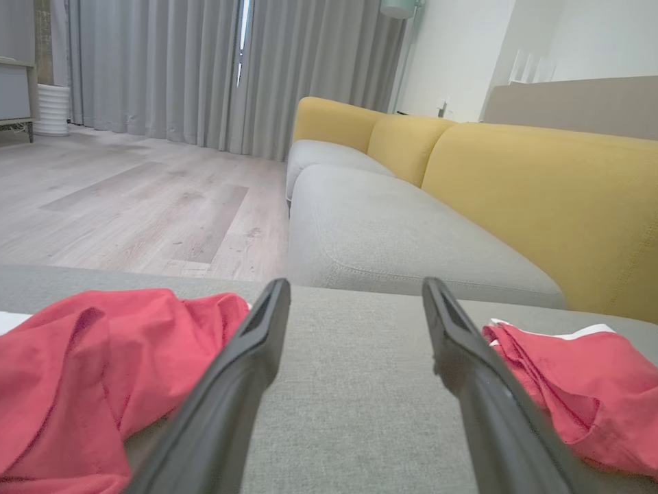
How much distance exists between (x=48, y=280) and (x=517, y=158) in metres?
1.120

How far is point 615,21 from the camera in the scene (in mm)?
1318

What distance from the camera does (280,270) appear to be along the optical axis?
1.249 meters

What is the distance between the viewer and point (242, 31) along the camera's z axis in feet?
10.360

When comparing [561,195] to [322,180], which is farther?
[322,180]

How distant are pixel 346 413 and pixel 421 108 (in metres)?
2.729

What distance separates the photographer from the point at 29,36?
2.451 m

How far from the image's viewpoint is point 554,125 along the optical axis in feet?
4.117

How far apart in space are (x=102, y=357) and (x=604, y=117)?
56.34 inches

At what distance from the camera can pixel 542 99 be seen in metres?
1.339

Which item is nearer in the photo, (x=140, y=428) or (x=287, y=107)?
(x=140, y=428)

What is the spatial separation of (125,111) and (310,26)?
190.5 cm

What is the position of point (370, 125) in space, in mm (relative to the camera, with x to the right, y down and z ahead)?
(331, -954, 2672)

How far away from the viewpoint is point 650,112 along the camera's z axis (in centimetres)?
89.4

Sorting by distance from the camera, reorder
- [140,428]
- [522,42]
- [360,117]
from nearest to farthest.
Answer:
[140,428] → [522,42] → [360,117]

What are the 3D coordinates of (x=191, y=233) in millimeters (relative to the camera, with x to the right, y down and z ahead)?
(-562, -53, 1425)

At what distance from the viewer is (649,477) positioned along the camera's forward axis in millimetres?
206

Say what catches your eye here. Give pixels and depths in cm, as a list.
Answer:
- yellow sofa backrest (586, 205): 72.3 cm
